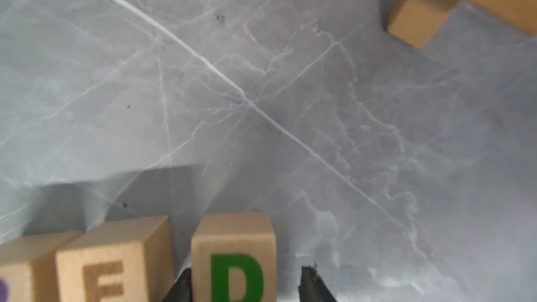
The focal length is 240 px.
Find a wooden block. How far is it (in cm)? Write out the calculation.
Pixel: (234, 238)
Endpoints: (192, 269), (276, 267)
Size in pixels = sqrt((276 - 192)**2 + (269 - 267)**2) = 84 px
Actual size ~ 2.9 cm
Depth = focal length * actual size / size in pixels = 240 * 2.9 / 84 = 8.3 cm
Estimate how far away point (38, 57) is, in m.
0.109
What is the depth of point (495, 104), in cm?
11.6
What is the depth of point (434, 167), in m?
0.115
